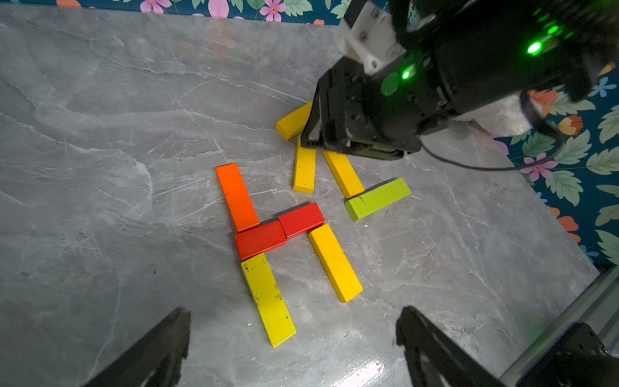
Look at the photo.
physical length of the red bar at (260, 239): 5.9cm
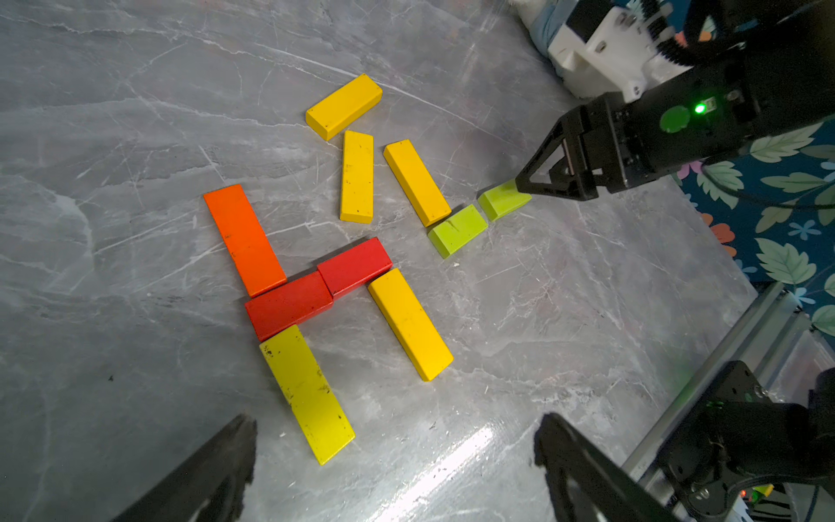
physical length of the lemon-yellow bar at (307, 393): 8.9cm
